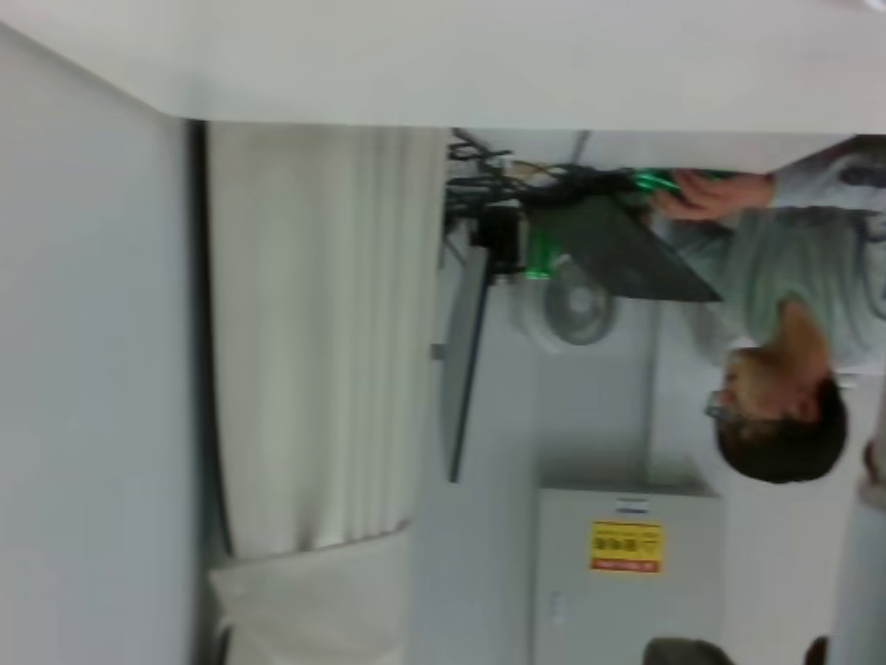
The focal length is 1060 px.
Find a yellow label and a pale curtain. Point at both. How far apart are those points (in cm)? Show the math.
Yellow label: at (627, 547), depth ≈ 353.2 cm
Pale curtain: at (314, 454), depth ≈ 83.7 cm
Offset in the image plane ≈ 104.2 cm
Depth offset = 353.2 - 83.7 = 269.5 cm
Distance = sqrt(offset in the image plane^2 + depth offset^2) = sqrt(104.2^2 + 269.5^2) = 288.9 cm
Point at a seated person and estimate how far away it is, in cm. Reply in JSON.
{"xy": [792, 348], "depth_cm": 213.0}
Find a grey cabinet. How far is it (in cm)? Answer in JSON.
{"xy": [625, 601], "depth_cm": 355.7}
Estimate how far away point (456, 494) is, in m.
3.616
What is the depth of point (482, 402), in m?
3.560
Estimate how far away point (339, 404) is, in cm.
83.0
